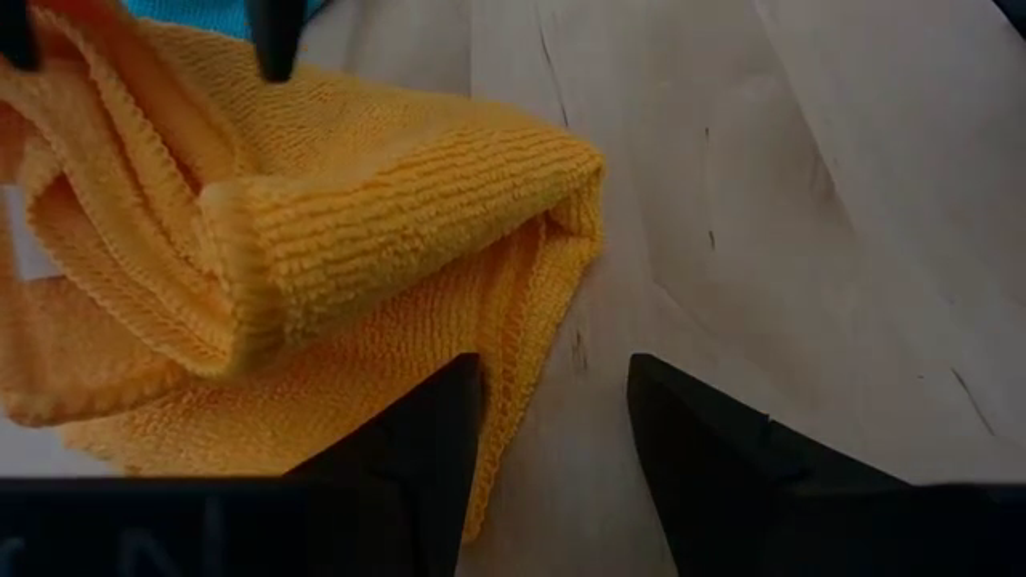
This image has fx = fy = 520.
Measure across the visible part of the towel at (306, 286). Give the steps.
True size ≈ 11.0 cm
Endpoints: (24, 210), (547, 352)
Apparent size = √((547 − 24)² + (352 − 210)²) = 542 px
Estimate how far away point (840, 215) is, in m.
0.126
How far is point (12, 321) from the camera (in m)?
0.105
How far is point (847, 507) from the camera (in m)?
0.048
